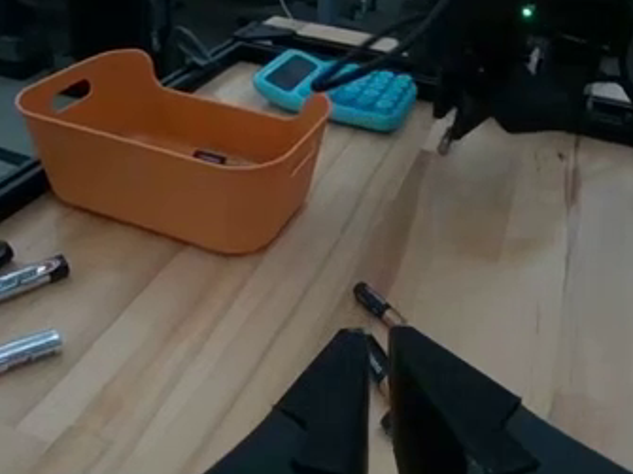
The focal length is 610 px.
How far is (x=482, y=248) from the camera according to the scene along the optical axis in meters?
0.458

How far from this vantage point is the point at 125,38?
7.668ft

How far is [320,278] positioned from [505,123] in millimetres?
187

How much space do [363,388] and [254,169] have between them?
0.304 m

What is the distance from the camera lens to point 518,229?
18.94 inches

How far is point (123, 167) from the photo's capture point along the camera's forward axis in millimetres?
400

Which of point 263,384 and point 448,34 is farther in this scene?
point 448,34

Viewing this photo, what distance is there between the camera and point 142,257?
41.7cm

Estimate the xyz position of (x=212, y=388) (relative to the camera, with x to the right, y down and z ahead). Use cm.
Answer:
(-5.7, 8.3, 33.2)

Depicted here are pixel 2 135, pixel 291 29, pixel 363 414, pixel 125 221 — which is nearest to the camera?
pixel 363 414

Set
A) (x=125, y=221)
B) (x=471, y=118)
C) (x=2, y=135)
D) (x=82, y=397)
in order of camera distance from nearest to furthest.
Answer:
(x=82, y=397)
(x=125, y=221)
(x=471, y=118)
(x=2, y=135)

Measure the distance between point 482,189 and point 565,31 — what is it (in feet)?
0.602

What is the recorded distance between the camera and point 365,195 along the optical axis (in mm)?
506

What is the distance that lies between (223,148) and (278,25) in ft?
1.133

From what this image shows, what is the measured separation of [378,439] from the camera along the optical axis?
31.4 cm

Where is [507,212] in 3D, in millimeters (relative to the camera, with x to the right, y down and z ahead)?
(156, -20, 501)

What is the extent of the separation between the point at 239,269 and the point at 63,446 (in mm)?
162

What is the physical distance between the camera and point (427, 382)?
0.081 m

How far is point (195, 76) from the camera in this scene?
2.114 ft

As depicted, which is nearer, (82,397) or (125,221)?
(82,397)

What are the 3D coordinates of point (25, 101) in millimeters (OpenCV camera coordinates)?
(-205, -96, 431)

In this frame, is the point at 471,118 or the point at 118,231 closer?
the point at 118,231

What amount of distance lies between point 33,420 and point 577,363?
308 millimetres
